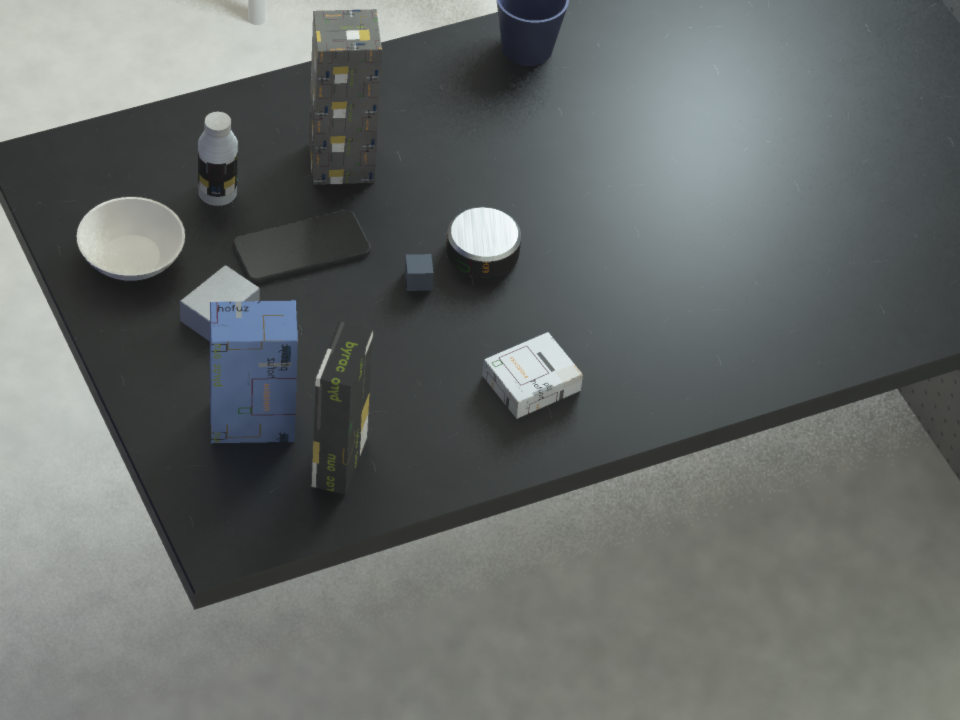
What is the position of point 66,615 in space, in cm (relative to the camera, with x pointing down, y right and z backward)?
(32.9, -53.2, -419.1)

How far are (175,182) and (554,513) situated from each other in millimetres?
818

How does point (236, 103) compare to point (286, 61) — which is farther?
point (286, 61)

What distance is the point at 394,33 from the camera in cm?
494.0

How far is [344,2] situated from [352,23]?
4.258ft

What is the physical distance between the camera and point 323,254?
3739 mm

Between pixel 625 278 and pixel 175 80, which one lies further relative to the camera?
pixel 175 80

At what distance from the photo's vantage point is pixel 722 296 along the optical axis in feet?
12.29

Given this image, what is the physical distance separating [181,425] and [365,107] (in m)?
0.44

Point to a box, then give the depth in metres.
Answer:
(253, 371), 3.470 metres

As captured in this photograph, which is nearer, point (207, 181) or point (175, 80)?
point (207, 181)

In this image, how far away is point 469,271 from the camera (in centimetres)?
373.4

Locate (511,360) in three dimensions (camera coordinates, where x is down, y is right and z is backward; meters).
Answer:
(0.001, 0.035, -3.624)

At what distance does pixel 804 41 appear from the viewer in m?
4.04

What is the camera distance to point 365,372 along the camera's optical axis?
3.46 metres

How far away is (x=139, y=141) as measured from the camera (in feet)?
12.63

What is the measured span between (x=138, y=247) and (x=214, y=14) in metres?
1.27

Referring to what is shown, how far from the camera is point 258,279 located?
3709 millimetres
